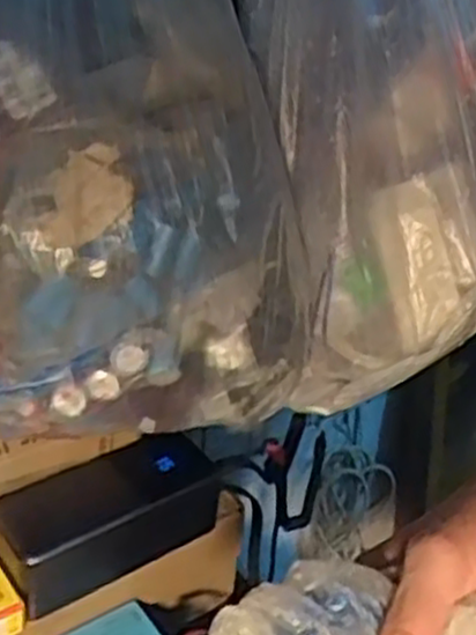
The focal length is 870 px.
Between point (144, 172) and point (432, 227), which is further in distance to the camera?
point (432, 227)

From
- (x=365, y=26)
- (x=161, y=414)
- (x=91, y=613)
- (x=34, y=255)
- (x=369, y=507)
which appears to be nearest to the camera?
(x=34, y=255)

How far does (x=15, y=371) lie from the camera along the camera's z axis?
35.7cm

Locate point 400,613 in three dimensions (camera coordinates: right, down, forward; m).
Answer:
(0.060, 0.109, 0.331)

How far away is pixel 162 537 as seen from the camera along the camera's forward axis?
1.756 feet

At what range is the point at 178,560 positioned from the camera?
557 millimetres

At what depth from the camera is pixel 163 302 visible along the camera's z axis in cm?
36.3

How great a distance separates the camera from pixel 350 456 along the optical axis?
87.9cm

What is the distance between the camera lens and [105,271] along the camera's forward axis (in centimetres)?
34.1

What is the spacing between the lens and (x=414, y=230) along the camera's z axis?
1.525ft

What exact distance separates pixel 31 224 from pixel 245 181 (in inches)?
3.71

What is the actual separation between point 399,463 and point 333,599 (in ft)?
1.933

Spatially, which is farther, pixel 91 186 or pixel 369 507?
pixel 369 507

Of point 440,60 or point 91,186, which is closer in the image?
point 91,186

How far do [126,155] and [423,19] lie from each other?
208 millimetres

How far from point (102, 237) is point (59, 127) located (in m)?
0.046

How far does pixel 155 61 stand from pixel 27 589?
0.970 feet

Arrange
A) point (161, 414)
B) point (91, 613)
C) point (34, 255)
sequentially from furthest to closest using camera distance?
point (91, 613)
point (161, 414)
point (34, 255)

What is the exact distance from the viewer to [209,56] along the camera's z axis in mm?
368

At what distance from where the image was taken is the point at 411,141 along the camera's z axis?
18.81 inches

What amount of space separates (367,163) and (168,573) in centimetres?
28.2

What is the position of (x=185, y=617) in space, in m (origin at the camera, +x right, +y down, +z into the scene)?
(-0.035, 0.198, 0.601)

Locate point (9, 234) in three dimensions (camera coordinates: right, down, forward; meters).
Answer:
(-0.086, -0.032, 0.329)
